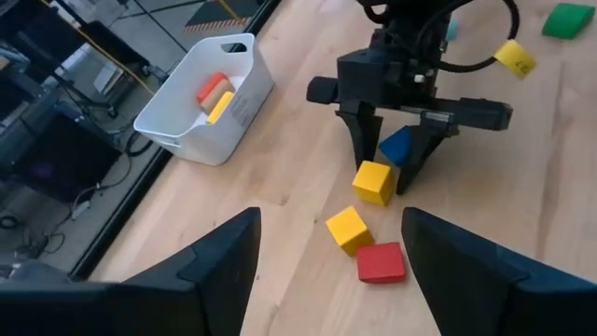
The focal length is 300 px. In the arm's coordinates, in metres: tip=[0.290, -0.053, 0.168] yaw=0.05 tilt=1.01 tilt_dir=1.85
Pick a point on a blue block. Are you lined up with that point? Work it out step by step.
Blue block: pixel (395, 147)
Where the gripper would land if lowered straight down: (390, 314)
Error right in the image ≈ 0.034 m
Error up in the image ≈ 0.151 m
Image right, in the arm's axes = (cos(yaw), sin(yaw)) = (cos(0.05), sin(0.05)) = (0.999, 0.050)
Image up, in the arm's axes = (-sin(yaw), cos(yaw)) = (-0.050, 0.999)
Move = error right × image right + error up × image up = 0.034 × (0.999, 0.050) + 0.151 × (-0.050, 0.999) = (0.026, 0.153) m
New position = tip + move = (0.290, -0.053) + (0.026, 0.153) = (0.316, 0.100) m
Length of the move = √(0.026² + 0.153²) = 0.155 m
Lined up (within 0.02 m)? 0.155 ≥ 0.02, so no
